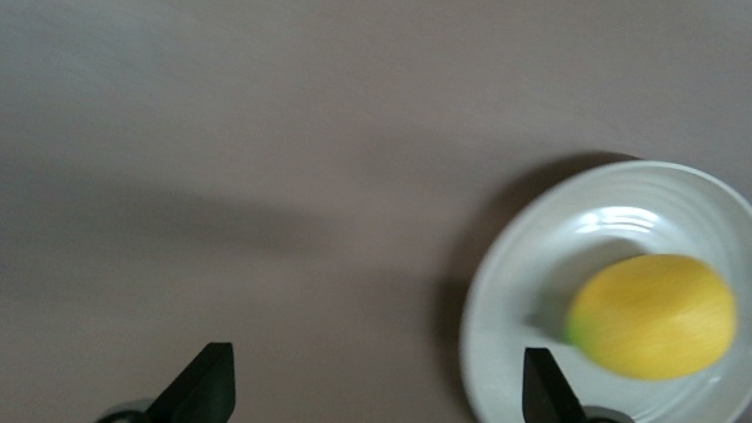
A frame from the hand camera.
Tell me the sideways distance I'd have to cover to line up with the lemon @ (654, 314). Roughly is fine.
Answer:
right: 13 cm
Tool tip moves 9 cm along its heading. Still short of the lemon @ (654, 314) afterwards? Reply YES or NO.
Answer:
NO
